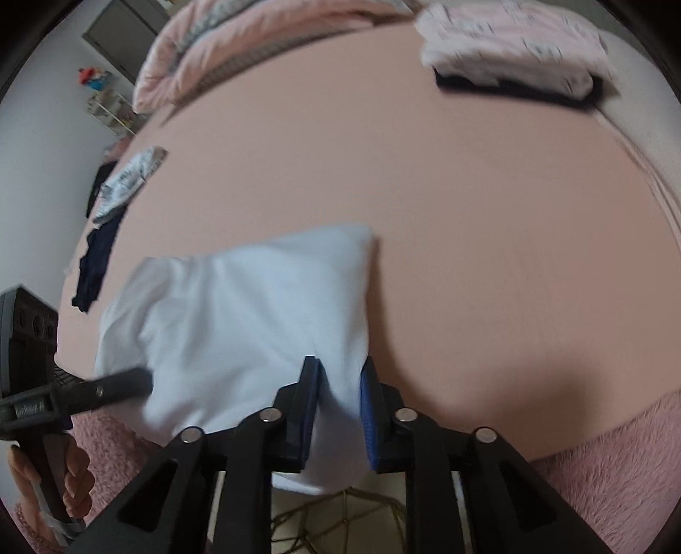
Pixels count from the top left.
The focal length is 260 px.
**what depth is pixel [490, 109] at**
7.5 inches

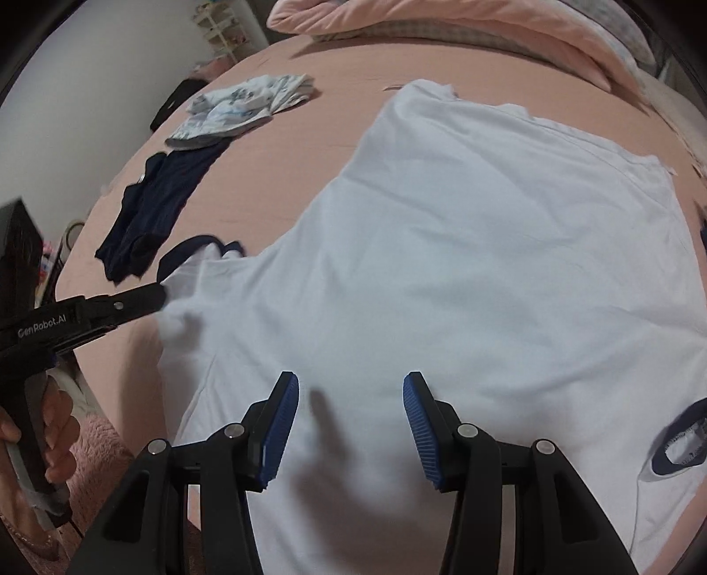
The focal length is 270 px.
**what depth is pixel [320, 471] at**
4.4 inches

